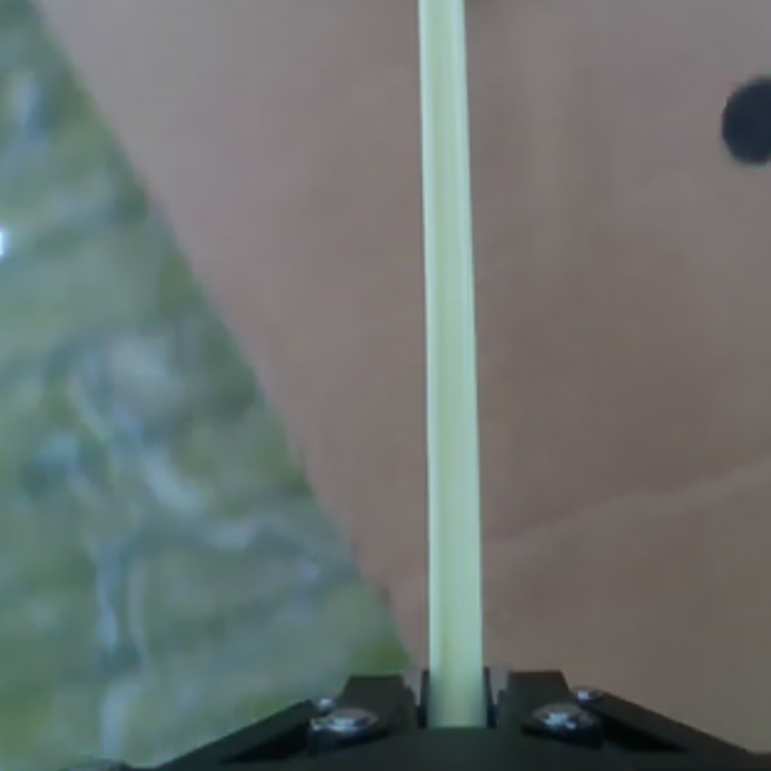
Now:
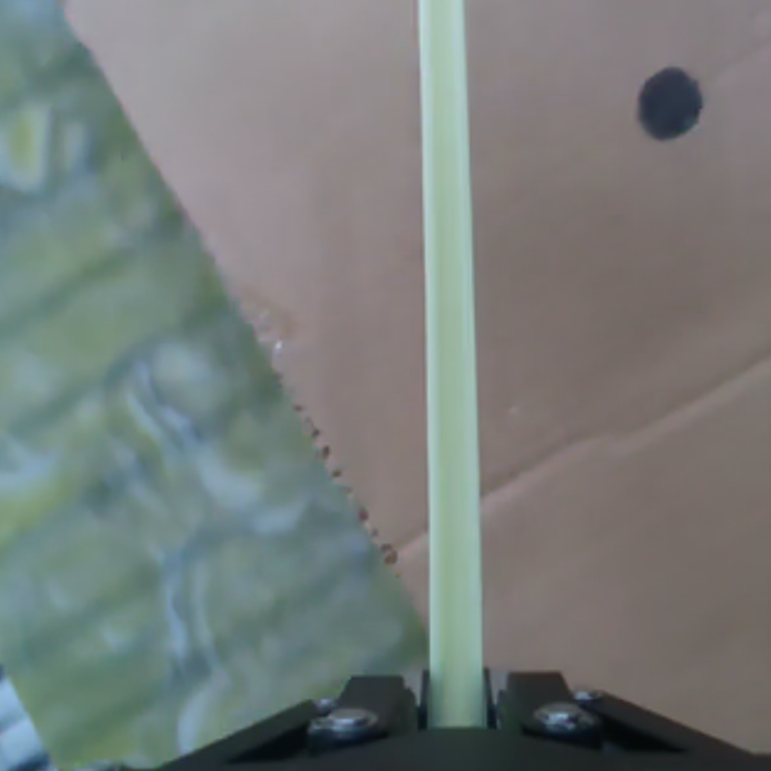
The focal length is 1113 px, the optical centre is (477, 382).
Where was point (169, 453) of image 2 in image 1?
[114, 451]
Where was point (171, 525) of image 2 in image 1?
[110, 525]
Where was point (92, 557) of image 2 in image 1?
[25, 540]
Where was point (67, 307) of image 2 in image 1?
[9, 282]
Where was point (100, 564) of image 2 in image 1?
[32, 549]
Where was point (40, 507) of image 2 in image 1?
out of view
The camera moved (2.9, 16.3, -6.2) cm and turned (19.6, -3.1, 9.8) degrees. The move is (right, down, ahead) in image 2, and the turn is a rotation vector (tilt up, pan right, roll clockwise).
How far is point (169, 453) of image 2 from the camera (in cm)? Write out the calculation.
Match in image 1: (114, 451)
Lens distortion: small
With the camera's turn undone = (114, 451) rotated by (-19.6, 3.1, -9.8) degrees = (202, 915)
Shift in y = 915 - 453 = 462 px
Pixels from centre = 915 - 382 = 533 px
Depth = (focal length × move down - pixels from centre × move ahead) / shift = (1113 × 16.3 - 533 × (-6.2)) / 462 = (18141.9 - (-3304.6)) / 462 = 21446.5 / 462 = 46.4 cm
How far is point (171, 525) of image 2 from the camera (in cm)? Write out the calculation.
Match in image 1: (110, 525)
Lens distortion: small
With the camera's turn undone = (110, 525) rotated by (-19.6, 3.1, -9.8) degrees = (203, 1005)
Shift in y = 1005 - 525 = 480 px
Pixels from centre = 1005 - 382 = 623 px
Depth = (focal length × move down - pixels from centre × move ahead) / shift = (1113 × 16.3 - 623 × (-6.2)) / 480 = (18141.9 - (-3862.6)) / 480 = 22004.5 / 480 = 45.8 cm
